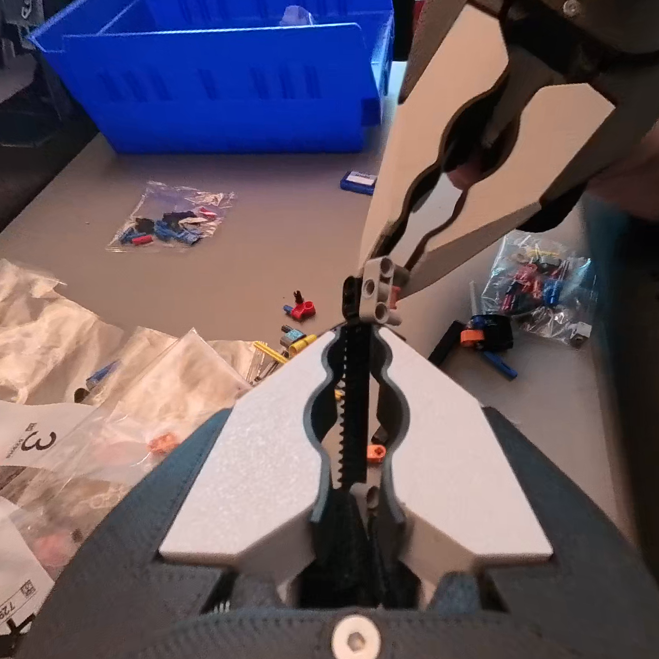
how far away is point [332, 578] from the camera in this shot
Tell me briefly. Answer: The range from the camera to point [332, 578] is 9.9 cm.
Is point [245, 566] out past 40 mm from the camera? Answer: yes
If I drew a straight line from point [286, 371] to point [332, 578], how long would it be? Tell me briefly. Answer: Point [286, 371] and point [332, 578] are 5.8 cm apart.
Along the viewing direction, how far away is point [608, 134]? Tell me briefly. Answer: Seen from the camera, point [608, 134] lies at a depth of 13.6 cm.
